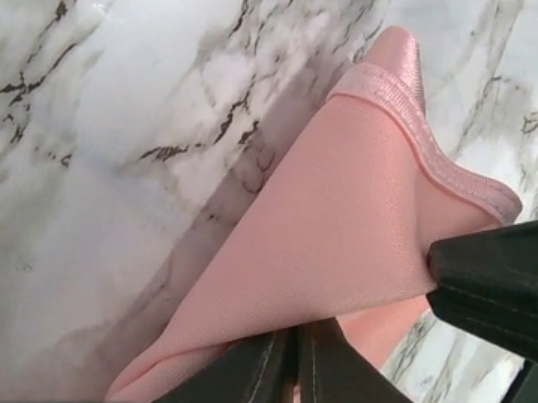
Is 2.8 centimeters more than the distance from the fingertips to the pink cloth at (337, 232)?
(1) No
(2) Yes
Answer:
1
